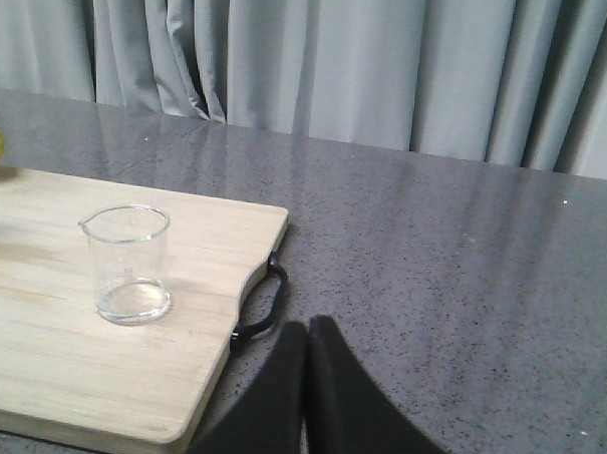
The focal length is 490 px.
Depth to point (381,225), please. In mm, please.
The camera is 505 millimetres from point (381,225).

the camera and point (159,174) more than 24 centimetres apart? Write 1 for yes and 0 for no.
1

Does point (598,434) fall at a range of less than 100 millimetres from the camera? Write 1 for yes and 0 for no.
0

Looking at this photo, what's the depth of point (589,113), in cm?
About 68 centimetres.

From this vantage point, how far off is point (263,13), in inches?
The depth is 28 inches.

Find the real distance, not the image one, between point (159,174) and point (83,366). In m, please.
Estimated: 0.34 metres.

